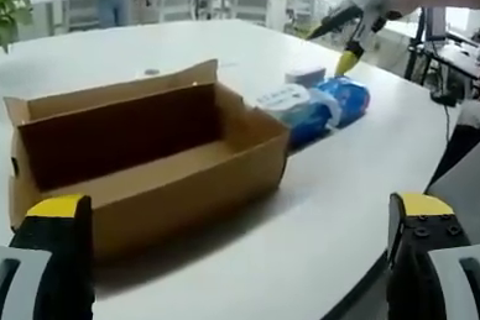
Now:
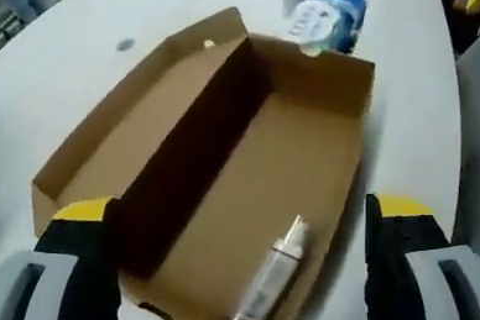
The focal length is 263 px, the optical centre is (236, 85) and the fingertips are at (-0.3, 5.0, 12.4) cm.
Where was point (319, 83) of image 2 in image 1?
[248, 140]
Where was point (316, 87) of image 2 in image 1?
[245, 142]
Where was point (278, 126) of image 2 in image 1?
[204, 160]
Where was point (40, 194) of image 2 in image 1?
[25, 109]
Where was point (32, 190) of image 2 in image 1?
[22, 102]
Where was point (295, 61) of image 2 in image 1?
[237, 112]
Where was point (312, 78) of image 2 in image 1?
[246, 134]
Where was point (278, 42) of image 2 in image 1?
[231, 93]
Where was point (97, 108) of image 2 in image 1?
[98, 88]
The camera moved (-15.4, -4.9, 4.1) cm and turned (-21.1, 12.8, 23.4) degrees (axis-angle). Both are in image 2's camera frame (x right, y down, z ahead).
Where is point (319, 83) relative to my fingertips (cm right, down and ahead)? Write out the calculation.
Same point in image 1: (248, 140)
Lens distortion: small
Without the rotation = (248, 140) rotated by (21.1, -12.8, -23.4) degrees = (191, 47)
Disparity in x = 191 - 319 = -128 px
Pixels from centre = 191 - 236 = -45 px
Depth = (focal length · move right - pixels from centre · move ahead) / disparity = (263 · (-15.4) - (-45) · 4.1) / (-128) = (-4050.2 - (-184.5)) / (-128) = -3865.7 / (-128) = 30.2 cm
Right of the camera ≈ 9.9 cm
Down from the camera ≈ -0.2 cm
Offset = (right, down, depth) - fingertips = (9.9, -0.2, 30.2) - (-0.3, 5.0, 12.4) = (10.2, -5.2, 17.8) cm
Between the fingers? no
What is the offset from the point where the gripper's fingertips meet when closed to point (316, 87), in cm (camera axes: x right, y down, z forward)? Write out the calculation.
Same point in image 1: (245, 142)
Lens distortion: small
Without the rotation = (245, 142) rotated by (21.1, -12.8, -23.4) degrees = (189, 50)
Disparity in x = 189 - 316 = -127 px
Pixels from centre = 189 - 236 = -47 px
Depth = (focal length · move right - pixels from centre · move ahead) / disparity = (263 · (-15.4) - (-47) · 4.1) / (-127) = (-4050.2 - (-192.7)) / (-127) = -3857.5 / (-127) = 30.4 cm
Right of the camera ≈ 9.5 cm
Down from the camera ≈ 0.2 cm
Offset = (right, down, depth) - fingertips = (9.5, 0.2, 30.4) - (-0.3, 5.0, 12.4) = (9.8, -4.8, 18.0) cm
Between the fingers? no
